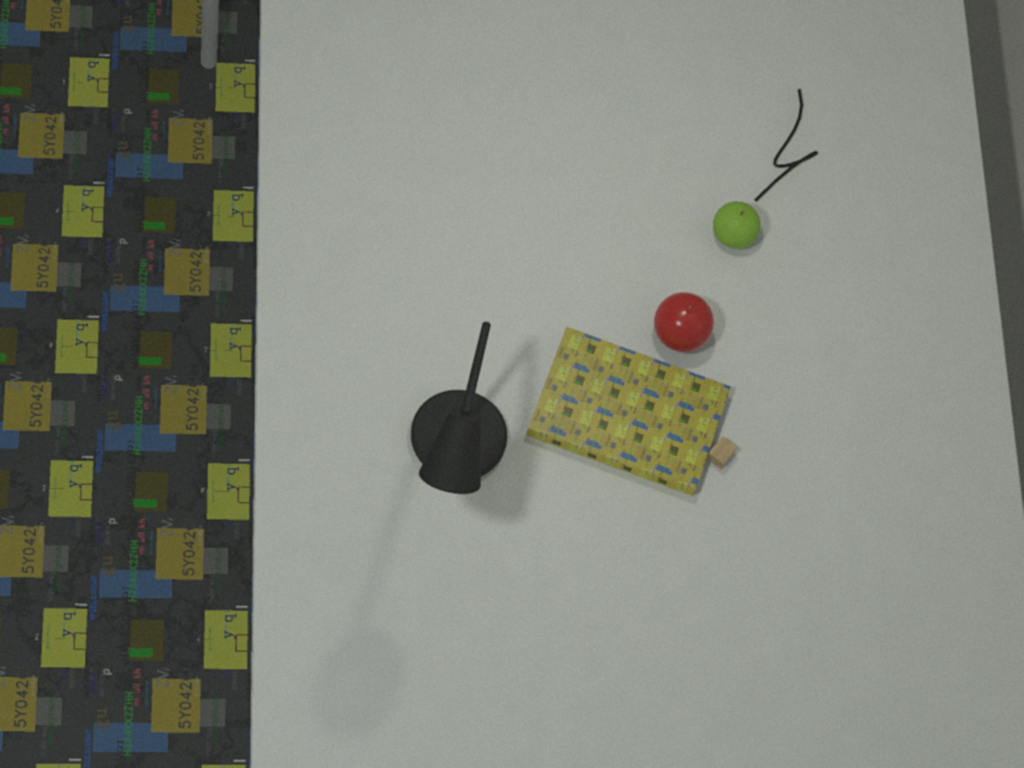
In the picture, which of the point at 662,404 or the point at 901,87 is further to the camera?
the point at 901,87

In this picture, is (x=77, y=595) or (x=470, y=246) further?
(x=77, y=595)

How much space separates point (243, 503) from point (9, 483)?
38.3cm

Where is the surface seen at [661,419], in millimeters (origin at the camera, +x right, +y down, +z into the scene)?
(203, 48, 3552)

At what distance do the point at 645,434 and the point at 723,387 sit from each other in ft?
0.44

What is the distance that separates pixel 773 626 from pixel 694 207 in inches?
24.87

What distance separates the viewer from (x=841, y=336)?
366.6 centimetres

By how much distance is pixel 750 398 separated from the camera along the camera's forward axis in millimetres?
3609

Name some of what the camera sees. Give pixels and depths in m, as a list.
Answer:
- book (628, 411): 3.551 m

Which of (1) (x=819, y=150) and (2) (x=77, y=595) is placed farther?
(2) (x=77, y=595)

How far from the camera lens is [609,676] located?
3.42 m

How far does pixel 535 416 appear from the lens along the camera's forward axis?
3.53 m

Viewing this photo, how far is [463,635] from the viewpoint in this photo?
11.208ft

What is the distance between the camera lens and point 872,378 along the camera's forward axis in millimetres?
3644

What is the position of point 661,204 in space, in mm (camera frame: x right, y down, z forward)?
(213, -255, 3719)

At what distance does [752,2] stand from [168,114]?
120.7 cm

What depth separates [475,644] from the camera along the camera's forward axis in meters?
3.41

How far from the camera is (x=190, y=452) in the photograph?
4.34m
